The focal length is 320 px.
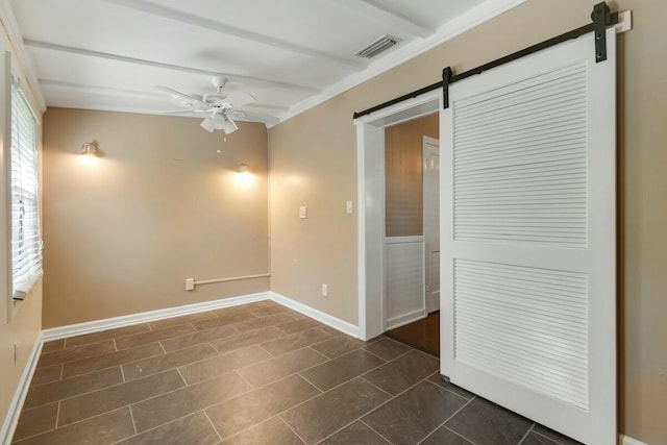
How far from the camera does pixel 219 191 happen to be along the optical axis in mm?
4297

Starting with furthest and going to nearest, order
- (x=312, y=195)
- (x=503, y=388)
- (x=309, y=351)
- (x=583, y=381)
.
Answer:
(x=312, y=195) → (x=309, y=351) → (x=503, y=388) → (x=583, y=381)

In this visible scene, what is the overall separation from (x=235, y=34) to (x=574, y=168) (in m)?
2.29

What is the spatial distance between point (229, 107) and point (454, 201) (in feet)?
7.27

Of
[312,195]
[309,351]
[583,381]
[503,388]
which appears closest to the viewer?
[583,381]

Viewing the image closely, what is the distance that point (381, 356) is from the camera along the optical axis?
109 inches

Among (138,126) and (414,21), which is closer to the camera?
(414,21)

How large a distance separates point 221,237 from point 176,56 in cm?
232

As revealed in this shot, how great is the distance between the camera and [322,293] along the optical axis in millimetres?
3664

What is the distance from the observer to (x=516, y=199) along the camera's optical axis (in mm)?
1929

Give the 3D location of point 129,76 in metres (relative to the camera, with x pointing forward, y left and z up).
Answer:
(2.93, 1.85, 1.32)

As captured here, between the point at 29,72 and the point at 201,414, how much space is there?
3004mm

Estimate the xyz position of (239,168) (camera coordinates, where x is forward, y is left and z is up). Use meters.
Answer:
(4.43, 1.29, 0.74)

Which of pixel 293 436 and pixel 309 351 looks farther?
pixel 309 351

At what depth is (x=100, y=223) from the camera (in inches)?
142

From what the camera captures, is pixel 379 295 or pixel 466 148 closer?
pixel 466 148

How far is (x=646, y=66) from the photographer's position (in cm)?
151

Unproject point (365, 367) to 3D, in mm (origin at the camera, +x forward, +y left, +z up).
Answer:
(2594, -255, -1163)

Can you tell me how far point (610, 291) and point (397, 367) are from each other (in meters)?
1.55

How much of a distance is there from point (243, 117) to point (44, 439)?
9.45ft

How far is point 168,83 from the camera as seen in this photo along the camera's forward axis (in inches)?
123

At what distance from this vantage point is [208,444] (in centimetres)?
174

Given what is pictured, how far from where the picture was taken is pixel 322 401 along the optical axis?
213 cm
